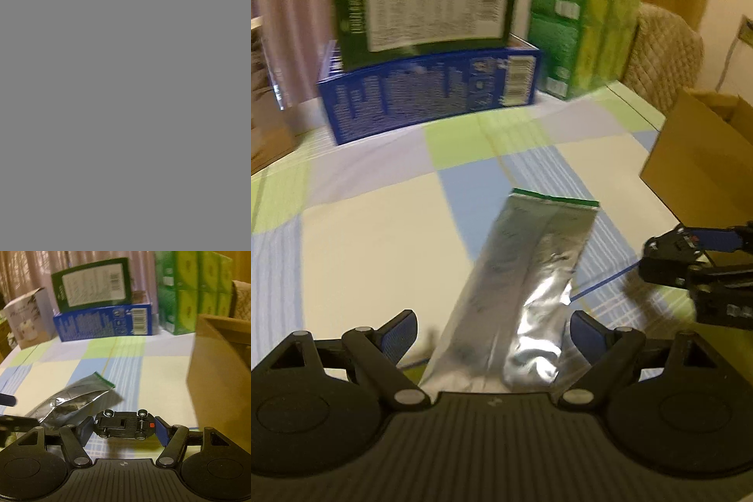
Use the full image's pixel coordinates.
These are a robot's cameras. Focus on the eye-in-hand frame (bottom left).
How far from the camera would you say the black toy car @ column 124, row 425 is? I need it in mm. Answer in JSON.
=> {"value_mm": 130}
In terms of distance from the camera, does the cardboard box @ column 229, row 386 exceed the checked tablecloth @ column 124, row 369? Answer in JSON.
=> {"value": false}
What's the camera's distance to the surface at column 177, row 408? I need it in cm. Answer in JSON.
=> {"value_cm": 21.3}
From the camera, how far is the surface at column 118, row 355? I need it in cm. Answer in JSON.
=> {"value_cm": 32.9}
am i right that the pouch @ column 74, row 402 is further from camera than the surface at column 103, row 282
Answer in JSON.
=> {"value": false}
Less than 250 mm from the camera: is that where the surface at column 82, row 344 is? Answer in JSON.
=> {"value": false}
